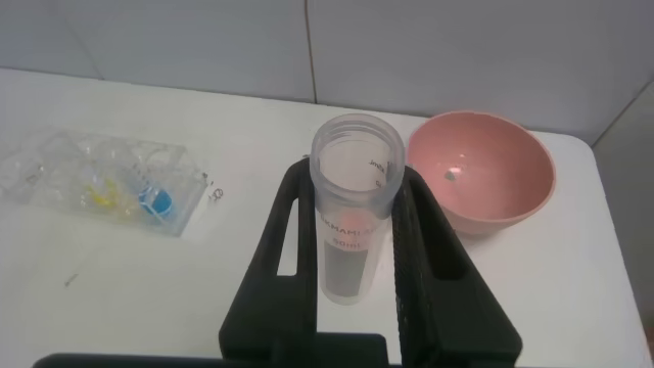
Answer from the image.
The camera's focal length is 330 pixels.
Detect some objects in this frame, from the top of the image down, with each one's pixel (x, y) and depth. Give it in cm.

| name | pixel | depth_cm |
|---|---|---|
| pink bowl | [487, 174] | 40.3 |
| clear plastic bag | [158, 187] | 36.6 |
| yellow plastic object | [109, 200] | 39.7 |

